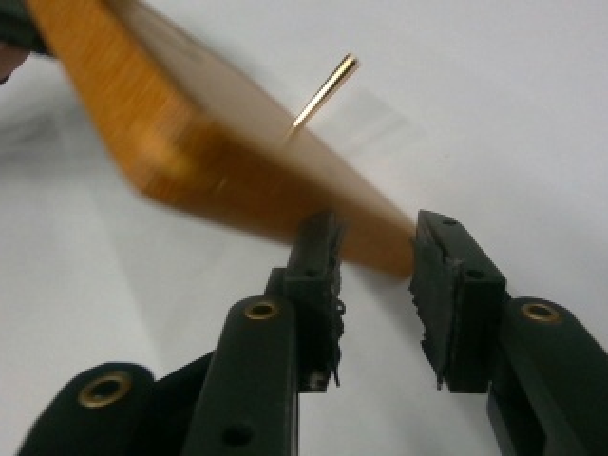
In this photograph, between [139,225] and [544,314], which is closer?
[544,314]

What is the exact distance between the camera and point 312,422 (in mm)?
148

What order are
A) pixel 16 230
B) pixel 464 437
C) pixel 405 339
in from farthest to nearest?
pixel 16 230 → pixel 405 339 → pixel 464 437

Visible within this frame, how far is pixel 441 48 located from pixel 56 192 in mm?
250

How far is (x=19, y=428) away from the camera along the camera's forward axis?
0.181 meters

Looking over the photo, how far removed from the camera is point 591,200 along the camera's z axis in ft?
0.526

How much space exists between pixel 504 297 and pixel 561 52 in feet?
0.666

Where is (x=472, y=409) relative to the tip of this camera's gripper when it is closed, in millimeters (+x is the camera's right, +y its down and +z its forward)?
(39, 55, 23)

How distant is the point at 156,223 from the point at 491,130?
0.177 m

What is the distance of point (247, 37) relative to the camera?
0.303m

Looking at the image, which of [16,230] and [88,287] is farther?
[16,230]

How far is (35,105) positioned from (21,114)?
1.2cm

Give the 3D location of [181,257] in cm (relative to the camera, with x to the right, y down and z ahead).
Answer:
(-5.9, 1.4, 20.8)

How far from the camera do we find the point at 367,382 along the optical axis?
0.490 feet

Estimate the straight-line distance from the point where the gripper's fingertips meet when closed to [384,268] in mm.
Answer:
49

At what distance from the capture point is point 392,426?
0.456 ft

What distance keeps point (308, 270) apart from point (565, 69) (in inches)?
8.08

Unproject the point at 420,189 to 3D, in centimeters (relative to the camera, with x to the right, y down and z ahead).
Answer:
(5.4, -1.8, 18.8)

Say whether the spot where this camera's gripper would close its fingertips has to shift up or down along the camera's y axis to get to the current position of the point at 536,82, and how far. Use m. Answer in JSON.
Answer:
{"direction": "up", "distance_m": 0.081}

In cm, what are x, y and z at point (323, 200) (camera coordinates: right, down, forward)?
(0.5, -0.6, 9.4)

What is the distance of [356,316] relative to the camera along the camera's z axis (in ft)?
0.539

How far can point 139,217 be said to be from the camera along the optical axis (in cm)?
23.1

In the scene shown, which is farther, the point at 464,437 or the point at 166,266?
the point at 166,266

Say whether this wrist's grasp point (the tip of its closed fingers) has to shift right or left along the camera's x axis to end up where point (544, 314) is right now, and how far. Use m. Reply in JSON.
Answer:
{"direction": "right", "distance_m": 0.023}

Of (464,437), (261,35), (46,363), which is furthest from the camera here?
(261,35)

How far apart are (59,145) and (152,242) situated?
132 millimetres

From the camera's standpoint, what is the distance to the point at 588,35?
0.210 meters
